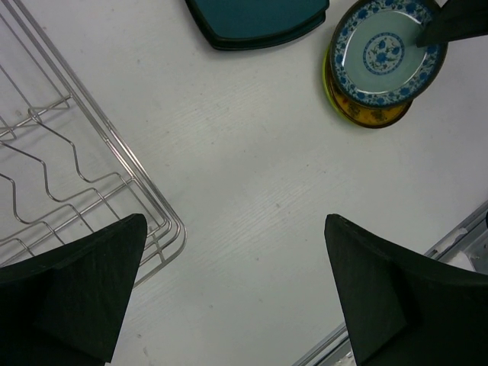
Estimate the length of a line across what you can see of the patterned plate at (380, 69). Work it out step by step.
Physical span ≈ 14.9 cm
Opposite edges: (331, 54), (445, 54)
Span in pixels = 445 - 331 = 114 px
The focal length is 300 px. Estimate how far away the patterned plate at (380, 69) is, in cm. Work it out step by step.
Depth = focal length × physical span / span in pixels = 300 × 14.9 / 114 = 39.2 cm
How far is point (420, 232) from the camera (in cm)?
48.4
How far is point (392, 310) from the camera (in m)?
0.082
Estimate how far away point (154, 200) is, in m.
0.363
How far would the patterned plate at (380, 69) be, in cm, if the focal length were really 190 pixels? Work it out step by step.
Depth = focal length × physical span / span in pixels = 190 × 14.9 / 114 = 24.8 cm
